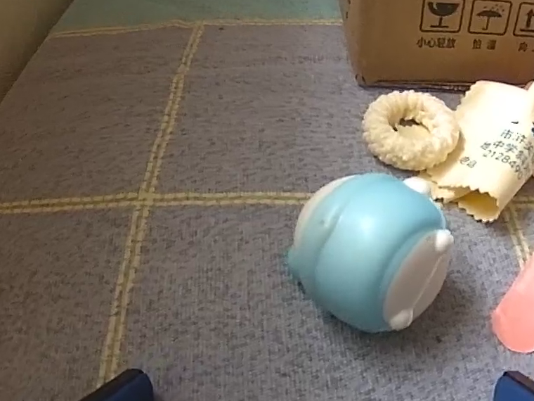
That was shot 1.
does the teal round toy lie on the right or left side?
Right
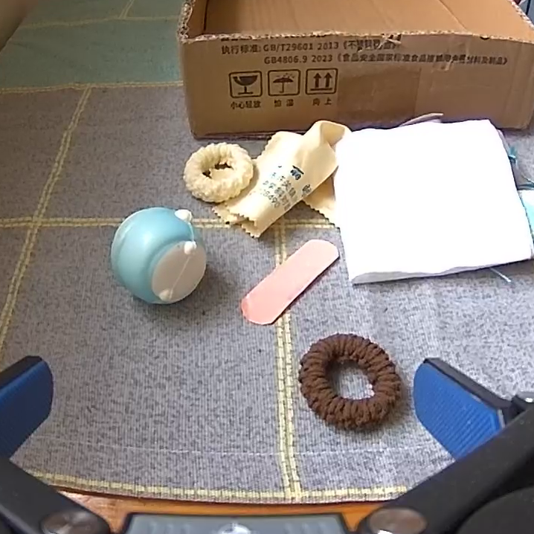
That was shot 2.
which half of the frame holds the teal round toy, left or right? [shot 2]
Left
